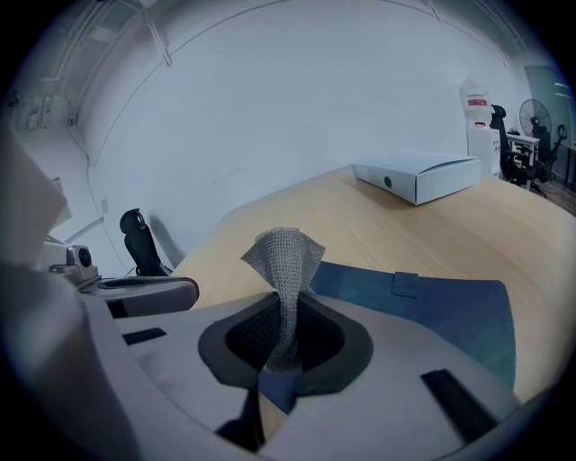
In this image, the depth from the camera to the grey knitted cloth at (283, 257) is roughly 10.3 centimeters.
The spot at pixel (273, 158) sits 79.7 centimeters from the camera.
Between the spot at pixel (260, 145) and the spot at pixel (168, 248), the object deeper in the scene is the spot at pixel (168, 248).
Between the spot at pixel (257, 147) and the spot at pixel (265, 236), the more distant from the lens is the spot at pixel (257, 147).
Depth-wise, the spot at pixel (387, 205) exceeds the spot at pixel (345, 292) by 12.9 centimeters.
